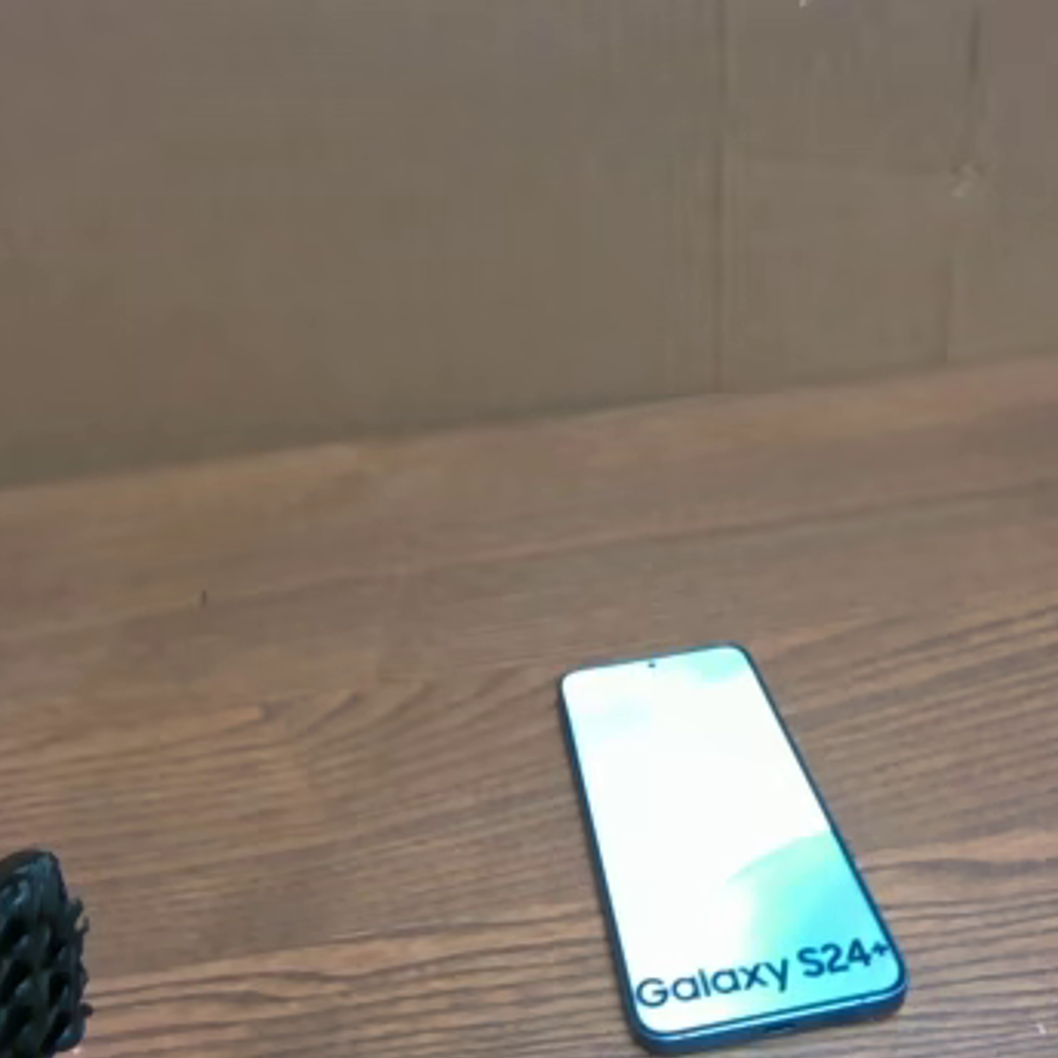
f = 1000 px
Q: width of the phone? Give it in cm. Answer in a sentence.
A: Side to side, the width of the phone is about 7.3 centimetres.
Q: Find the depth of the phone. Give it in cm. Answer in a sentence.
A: The distance between the lens and the phone is 27.5 centimetres.
